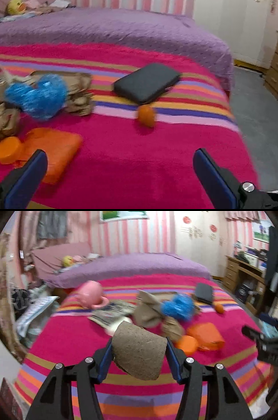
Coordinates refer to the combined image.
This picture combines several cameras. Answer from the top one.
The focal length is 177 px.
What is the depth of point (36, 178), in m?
0.089
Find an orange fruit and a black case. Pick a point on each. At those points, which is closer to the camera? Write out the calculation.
Orange fruit: at (145, 116), depth ≈ 25.4 cm
Black case: at (146, 81), depth ≈ 34.4 cm
Compare the depths: 25.4 < 34.4
Answer: orange fruit
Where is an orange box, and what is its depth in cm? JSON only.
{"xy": [52, 153], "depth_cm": 17.8}
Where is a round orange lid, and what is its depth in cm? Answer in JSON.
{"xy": [6, 150], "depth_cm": 17.9}
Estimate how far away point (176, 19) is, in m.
1.694
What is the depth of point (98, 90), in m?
0.337
